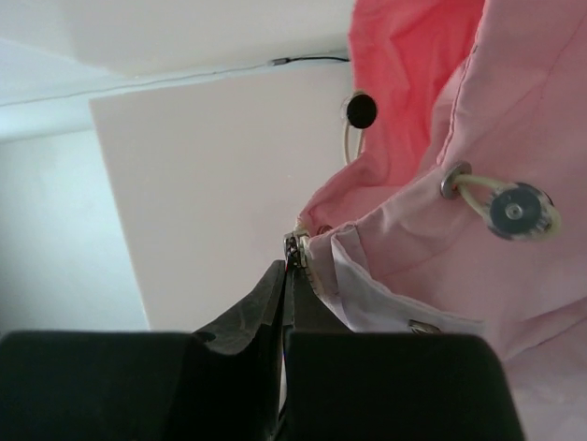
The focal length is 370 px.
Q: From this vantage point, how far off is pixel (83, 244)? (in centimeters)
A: About 188.6 cm.
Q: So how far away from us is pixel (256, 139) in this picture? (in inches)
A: About 30.0 in.
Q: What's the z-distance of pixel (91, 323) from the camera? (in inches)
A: About 78.4 in.
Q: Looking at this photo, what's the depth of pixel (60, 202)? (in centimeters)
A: About 182.5 cm.
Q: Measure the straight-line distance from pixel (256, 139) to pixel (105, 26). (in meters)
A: About 0.386 m.
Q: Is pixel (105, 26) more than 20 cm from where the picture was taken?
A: Yes.
